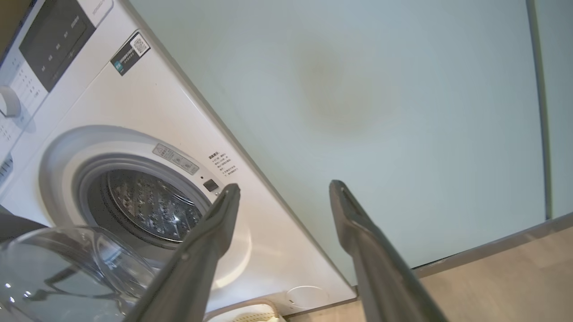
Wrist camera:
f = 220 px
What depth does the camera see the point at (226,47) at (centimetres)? 27.4 centimetres.
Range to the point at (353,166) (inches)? 13.8 inches.
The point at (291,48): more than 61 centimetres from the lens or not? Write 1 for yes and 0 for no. 0
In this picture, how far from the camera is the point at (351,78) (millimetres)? 285 millimetres.
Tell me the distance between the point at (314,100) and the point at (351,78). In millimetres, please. 55 millimetres.
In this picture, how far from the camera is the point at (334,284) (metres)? 0.512 metres.
